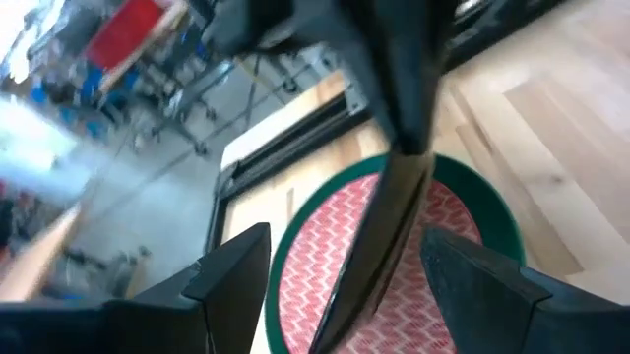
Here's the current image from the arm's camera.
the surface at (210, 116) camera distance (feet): 11.4
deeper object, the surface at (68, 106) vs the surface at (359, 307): surface at (68, 106)
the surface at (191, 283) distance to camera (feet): 0.2
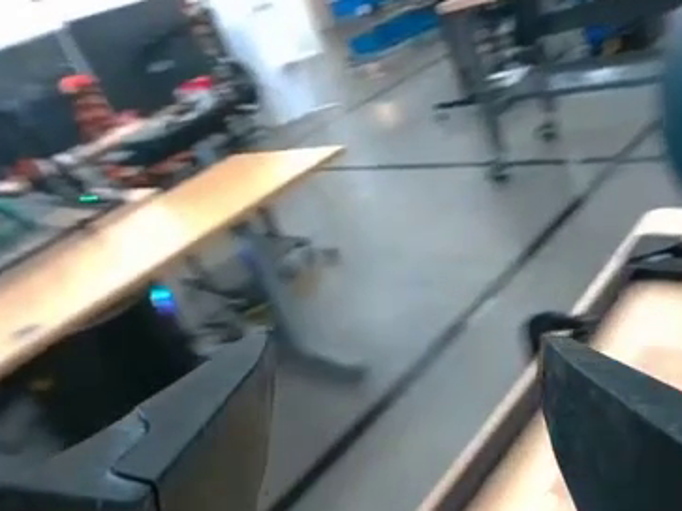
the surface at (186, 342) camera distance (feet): 8.7
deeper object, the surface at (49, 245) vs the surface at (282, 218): surface at (282, 218)
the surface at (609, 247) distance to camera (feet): 7.9
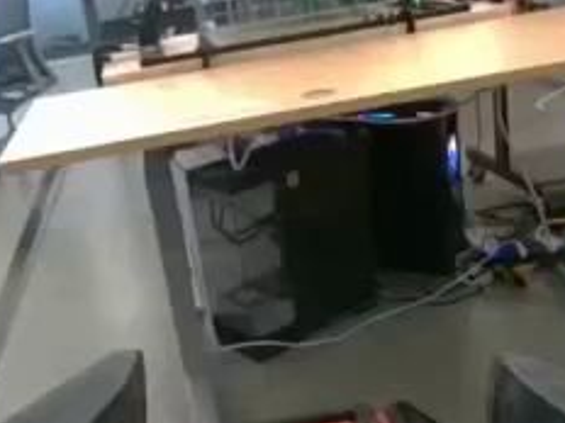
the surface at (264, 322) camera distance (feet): 7.5
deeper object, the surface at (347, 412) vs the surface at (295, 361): surface at (295, 361)
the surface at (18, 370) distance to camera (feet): 7.8
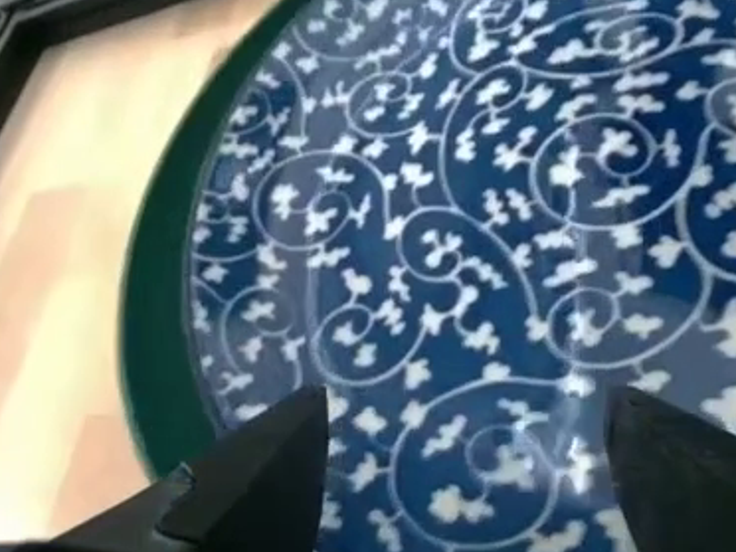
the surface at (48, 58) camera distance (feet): 1.3
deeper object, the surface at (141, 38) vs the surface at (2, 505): surface at (141, 38)
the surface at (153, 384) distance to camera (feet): 0.6
